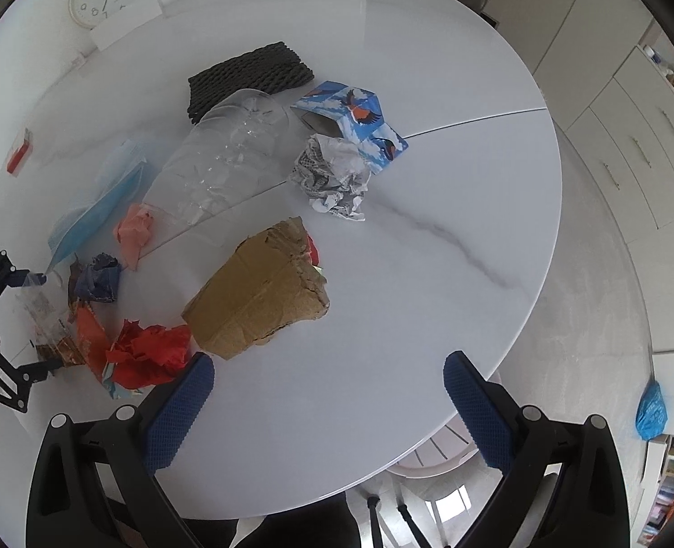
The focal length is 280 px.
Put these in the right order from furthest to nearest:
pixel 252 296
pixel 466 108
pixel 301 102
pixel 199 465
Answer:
pixel 466 108
pixel 301 102
pixel 199 465
pixel 252 296

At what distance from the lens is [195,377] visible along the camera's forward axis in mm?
92

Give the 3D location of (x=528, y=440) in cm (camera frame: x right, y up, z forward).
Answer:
(5.3, -4.5, 5.2)

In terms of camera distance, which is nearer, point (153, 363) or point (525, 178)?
point (153, 363)

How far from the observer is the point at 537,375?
86.4cm

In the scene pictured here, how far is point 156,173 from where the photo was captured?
0.727ft

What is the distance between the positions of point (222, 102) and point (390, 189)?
152 mm

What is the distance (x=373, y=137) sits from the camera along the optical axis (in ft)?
0.706

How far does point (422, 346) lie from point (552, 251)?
0.162m

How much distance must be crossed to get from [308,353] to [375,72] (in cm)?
29.7

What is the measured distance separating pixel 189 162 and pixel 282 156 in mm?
88

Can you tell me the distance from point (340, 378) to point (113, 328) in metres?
0.206

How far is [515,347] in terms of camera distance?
893 millimetres

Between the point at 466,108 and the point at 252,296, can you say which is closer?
the point at 252,296

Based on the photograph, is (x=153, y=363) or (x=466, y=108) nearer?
(x=153, y=363)

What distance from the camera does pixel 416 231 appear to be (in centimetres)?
20.7

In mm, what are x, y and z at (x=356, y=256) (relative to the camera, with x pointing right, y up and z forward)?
(14, 13, 203)

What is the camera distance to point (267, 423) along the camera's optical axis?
17.6 centimetres

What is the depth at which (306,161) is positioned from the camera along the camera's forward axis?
184 millimetres

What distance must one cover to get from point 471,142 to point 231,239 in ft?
0.788

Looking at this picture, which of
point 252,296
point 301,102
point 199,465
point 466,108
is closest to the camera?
point 252,296

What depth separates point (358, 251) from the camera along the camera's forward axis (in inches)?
8.02

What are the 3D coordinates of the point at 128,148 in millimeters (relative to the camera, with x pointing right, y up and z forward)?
(-215, 131, 205)
